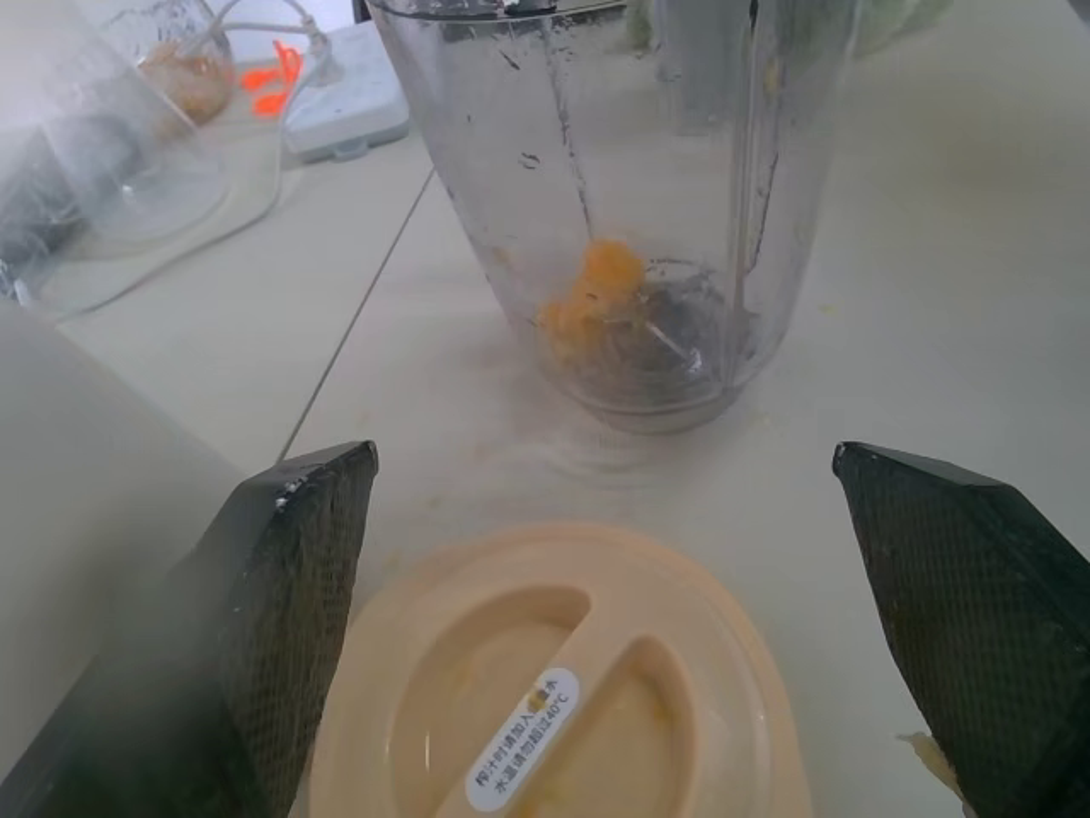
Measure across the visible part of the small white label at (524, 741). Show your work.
Real size ~ 1.2 cm
Edge pixels: (502, 725), (542, 754)
Apparent size = sqrt((542 - 502)**2 + (754 - 725)**2) = 49 px
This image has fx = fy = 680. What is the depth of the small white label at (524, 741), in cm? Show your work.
Depth = focal length * real size / apparent size = 680 * 1.2 / 49 = 16.7 cm
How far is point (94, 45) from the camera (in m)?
0.409
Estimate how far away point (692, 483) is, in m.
0.234
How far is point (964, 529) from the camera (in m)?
0.069
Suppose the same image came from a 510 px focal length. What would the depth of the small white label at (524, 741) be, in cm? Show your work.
Depth = focal length * real size / apparent size = 510 * 1.2 / 49 = 12.5 cm
